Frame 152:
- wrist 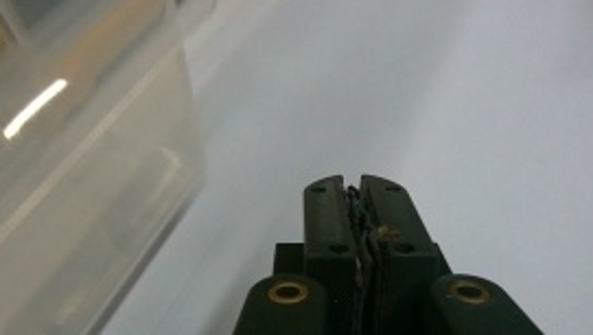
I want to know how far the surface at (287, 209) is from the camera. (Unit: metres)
0.179
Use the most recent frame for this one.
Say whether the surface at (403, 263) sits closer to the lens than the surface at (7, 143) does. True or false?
true
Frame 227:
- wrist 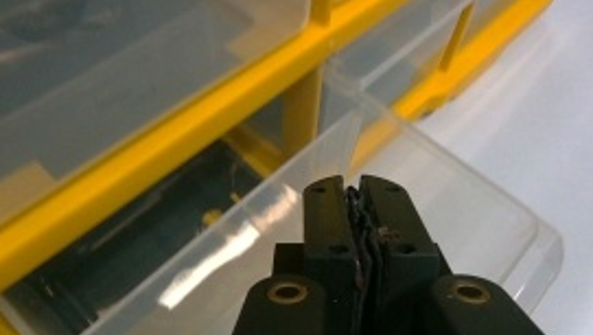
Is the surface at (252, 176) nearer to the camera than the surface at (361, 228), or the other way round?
surface at (361, 228)
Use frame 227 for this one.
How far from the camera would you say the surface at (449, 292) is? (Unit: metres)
0.073
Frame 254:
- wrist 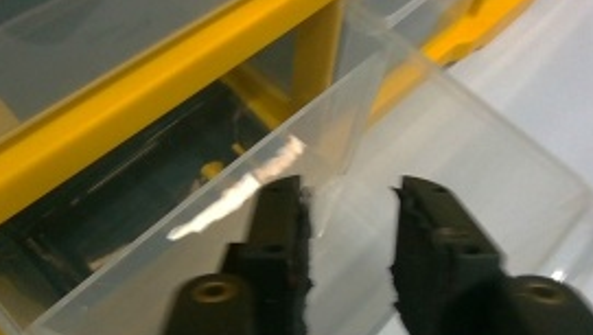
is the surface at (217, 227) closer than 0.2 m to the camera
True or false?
true
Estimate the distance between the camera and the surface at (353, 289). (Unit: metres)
0.203
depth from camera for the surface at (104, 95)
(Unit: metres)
0.100
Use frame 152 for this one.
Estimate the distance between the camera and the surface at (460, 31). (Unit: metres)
0.240
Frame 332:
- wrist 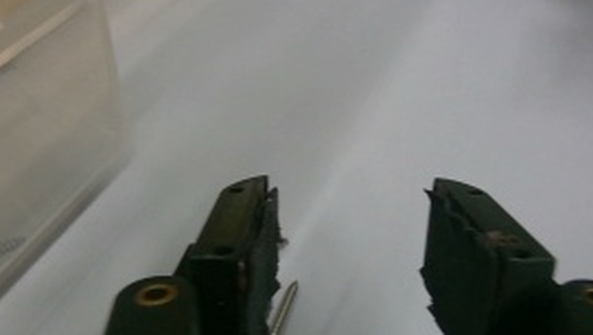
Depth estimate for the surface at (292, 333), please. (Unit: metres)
0.148
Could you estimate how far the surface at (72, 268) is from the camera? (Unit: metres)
0.151
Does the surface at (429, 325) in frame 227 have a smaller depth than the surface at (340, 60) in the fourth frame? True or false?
true
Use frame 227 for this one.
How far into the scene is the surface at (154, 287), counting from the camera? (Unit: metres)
0.125
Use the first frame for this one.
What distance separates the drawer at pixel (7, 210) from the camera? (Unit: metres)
0.177
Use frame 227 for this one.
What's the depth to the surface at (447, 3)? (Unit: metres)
0.197
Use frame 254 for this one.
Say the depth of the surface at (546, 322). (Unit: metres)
0.062
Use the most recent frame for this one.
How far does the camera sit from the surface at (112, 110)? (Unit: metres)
0.191
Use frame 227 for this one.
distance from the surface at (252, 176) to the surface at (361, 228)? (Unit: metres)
0.150
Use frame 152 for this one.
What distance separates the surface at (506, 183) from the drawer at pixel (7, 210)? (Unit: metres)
0.191
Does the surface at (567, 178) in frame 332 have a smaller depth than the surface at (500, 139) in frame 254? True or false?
false
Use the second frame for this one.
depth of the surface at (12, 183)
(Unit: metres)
0.101
